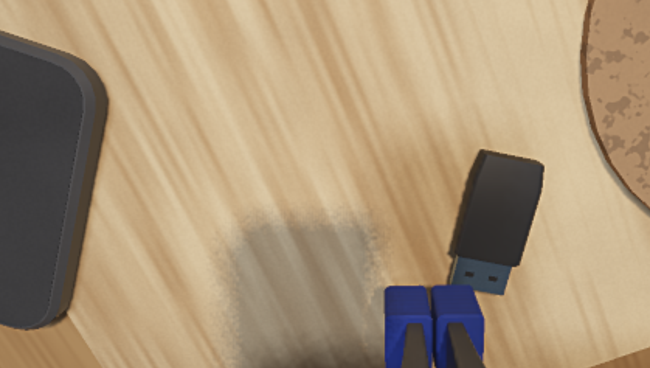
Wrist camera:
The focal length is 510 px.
More than 20 centimeters between the camera and the plug at [495, 219]? Answer: no
Find the distance between the spot at pixel [563, 353] and the camera. Answer in a sentence. Answer: The distance from the camera to the spot at pixel [563, 353] is 13.6 centimeters.
The spot at pixel [55, 235] — depth? Answer in a sentence. Answer: In this image, the depth of the spot at pixel [55, 235] is roughly 13.4 centimeters.
What's the range from the camera to the spot at pixel [283, 288]? Answer in a sentence. Answer: The depth of the spot at pixel [283, 288] is 14.0 centimeters.
Distance of the spot at pixel [3, 202] from the lens? Answer in a sentence. Answer: From the lens, the spot at pixel [3, 202] is about 13.3 centimeters away.
What distance is the spot at pixel [64, 5] from the camera at? Answer in a sentence. Answer: Measured from the camera, the spot at pixel [64, 5] is 12.7 centimeters away.
Say the depth of the spot at pixel [157, 252]. Answer in a sentence. Answer: The distance between the camera and the spot at pixel [157, 252] comes out to 14.1 centimeters.
Estimate how far from the lens the spot at pixel [197, 154] is. Answer in a sentence. Answer: Seen from the camera, the spot at pixel [197, 154] lies at a depth of 13.3 centimeters.
